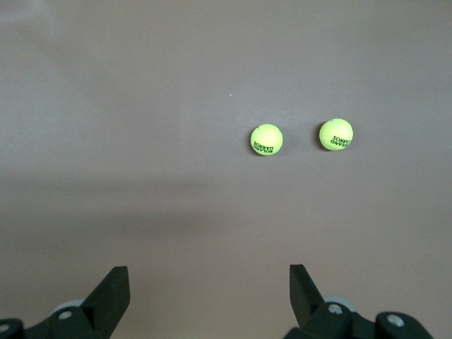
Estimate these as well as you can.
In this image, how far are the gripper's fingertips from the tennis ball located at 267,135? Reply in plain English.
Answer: The tennis ball located at 267,135 lies roughly 43 cm from the fingertips.
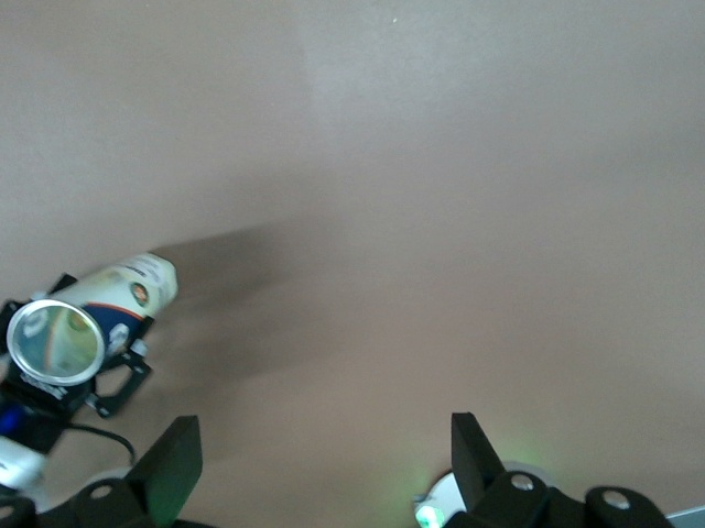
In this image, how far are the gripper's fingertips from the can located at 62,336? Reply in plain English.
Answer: The can located at 62,336 lies roughly 31 cm from the fingertips.
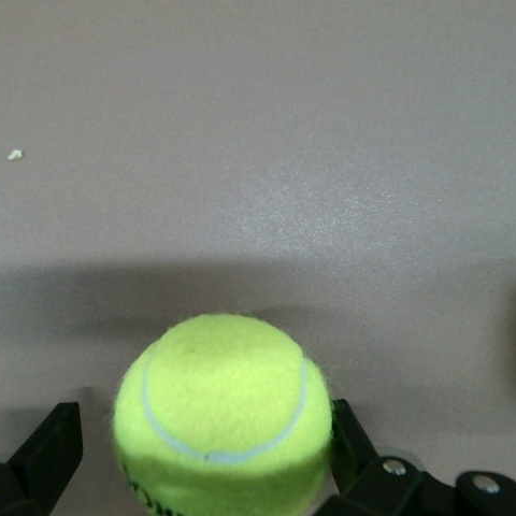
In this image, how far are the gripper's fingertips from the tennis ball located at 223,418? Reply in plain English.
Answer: The tennis ball located at 223,418 lies roughly 6 cm from the fingertips.
